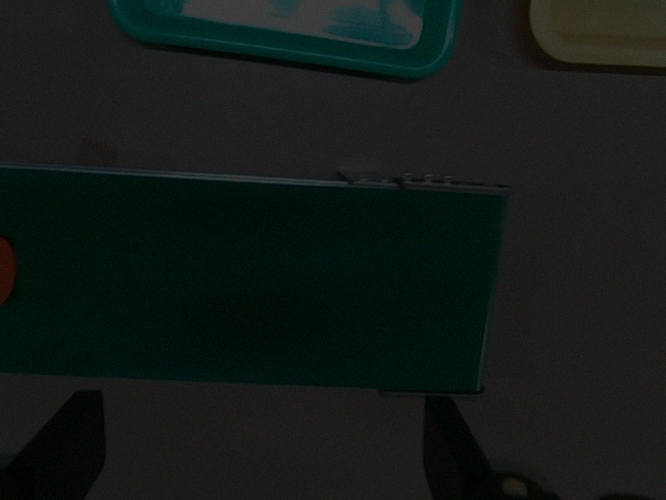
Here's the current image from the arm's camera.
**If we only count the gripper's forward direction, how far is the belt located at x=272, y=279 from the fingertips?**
21.6 cm

